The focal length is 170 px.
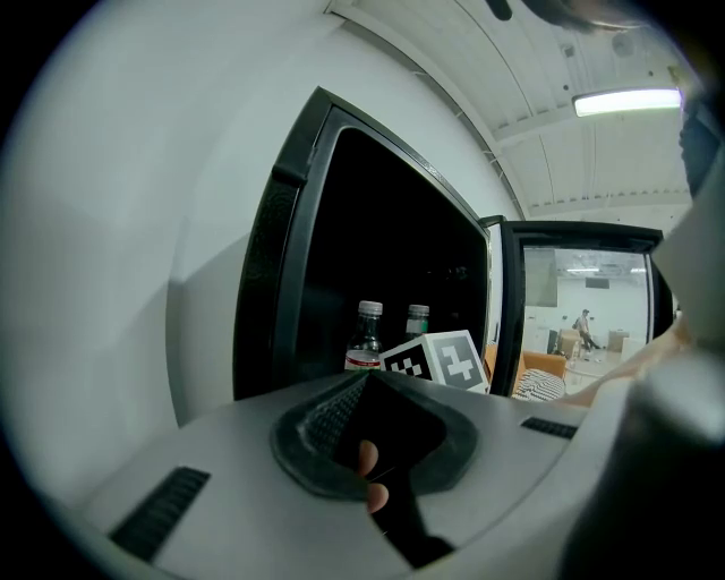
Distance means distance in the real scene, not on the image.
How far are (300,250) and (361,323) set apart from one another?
0.205 metres

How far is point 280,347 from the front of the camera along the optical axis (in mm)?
86

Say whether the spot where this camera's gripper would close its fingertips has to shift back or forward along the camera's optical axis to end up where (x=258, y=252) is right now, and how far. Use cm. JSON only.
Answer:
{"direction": "back", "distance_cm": 2.9}

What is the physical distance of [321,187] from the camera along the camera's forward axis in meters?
0.101

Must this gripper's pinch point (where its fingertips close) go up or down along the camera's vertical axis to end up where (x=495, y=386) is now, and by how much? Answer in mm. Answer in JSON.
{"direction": "down", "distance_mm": 126}

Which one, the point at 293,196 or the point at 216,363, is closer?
the point at 293,196

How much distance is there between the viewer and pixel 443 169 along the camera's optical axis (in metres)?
0.854

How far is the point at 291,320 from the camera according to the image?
0.090 m

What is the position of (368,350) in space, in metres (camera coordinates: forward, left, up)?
(0.265, -0.003, -0.102)

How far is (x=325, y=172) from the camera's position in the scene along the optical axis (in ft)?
0.338

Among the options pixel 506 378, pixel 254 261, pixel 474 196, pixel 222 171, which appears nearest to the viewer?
pixel 254 261

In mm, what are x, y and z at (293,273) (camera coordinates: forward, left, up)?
(91, 41, 8)

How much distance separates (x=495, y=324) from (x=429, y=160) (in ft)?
4.657

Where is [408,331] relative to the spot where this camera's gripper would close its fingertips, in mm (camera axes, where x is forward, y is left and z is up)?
(201, -70, -30)

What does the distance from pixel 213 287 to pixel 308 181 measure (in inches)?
15.19

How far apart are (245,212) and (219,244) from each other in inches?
3.90

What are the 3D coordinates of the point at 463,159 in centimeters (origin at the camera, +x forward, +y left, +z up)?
(106.0, -77.1, 101.9)

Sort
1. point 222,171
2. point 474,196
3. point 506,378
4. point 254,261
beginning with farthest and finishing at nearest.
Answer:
1. point 474,196
2. point 222,171
3. point 506,378
4. point 254,261

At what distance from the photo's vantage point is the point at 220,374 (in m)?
0.308

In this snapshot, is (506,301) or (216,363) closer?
(506,301)

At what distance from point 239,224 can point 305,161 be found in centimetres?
36.9

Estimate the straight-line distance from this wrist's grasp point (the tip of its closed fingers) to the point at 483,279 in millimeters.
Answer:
285

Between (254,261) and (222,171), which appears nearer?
(254,261)

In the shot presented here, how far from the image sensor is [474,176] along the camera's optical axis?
1149 millimetres

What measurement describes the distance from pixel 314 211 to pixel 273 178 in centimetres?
3.2

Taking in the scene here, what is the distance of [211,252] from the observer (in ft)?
1.012

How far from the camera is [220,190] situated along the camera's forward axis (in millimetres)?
306
